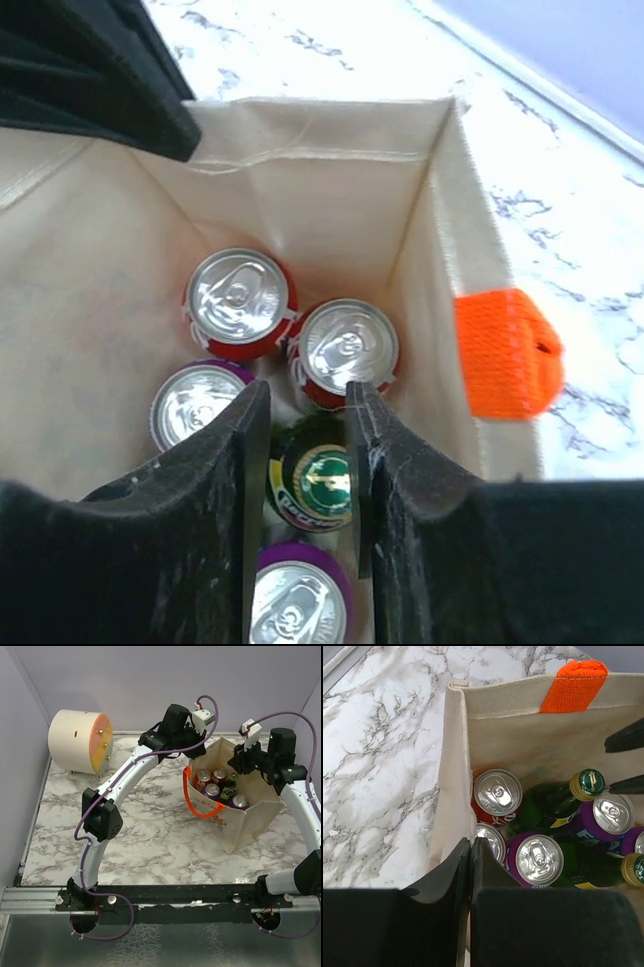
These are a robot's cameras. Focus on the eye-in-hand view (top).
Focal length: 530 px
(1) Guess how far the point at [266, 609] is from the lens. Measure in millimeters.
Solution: That's 254 mm.
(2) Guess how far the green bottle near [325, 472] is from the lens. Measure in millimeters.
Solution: That's 200 mm.
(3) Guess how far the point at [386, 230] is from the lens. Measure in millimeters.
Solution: That's 239 mm.
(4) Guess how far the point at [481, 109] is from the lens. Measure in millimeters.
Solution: That's 465 mm.
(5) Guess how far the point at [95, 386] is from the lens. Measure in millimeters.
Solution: That's 298 mm.
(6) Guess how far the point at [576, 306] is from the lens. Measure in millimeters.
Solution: That's 423 mm.
